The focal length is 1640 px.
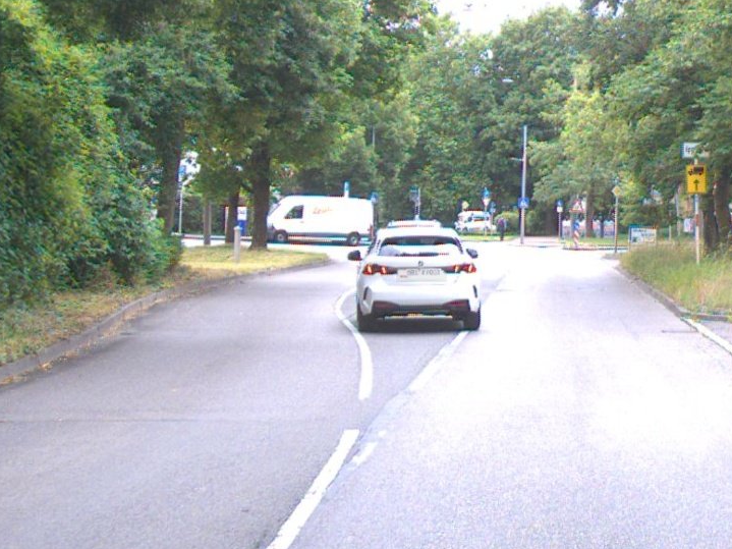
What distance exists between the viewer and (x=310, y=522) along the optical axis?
881 centimetres

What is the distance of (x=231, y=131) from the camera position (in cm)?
4541

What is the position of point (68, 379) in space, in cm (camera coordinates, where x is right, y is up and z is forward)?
(-290, -99, 1691)

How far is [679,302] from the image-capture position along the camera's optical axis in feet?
96.4

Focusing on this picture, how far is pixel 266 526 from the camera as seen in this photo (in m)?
8.78

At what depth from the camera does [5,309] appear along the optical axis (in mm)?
21220

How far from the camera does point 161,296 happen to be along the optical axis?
3330cm

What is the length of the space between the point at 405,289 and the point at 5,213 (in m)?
5.47

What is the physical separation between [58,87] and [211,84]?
44.9ft

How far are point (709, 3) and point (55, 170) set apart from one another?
1393cm

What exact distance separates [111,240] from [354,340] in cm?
994

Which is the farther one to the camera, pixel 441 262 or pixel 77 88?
pixel 77 88

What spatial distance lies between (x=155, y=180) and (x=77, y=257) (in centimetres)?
1163

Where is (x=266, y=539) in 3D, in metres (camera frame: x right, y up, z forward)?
(-0.50, -1.28, 8.53)

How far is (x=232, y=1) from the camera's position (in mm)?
22593

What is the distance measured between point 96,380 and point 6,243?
16.0 feet

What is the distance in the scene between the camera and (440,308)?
2348 cm

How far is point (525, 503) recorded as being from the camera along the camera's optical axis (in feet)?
30.2

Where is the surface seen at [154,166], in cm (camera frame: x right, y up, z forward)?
(-444, 219, 3598)
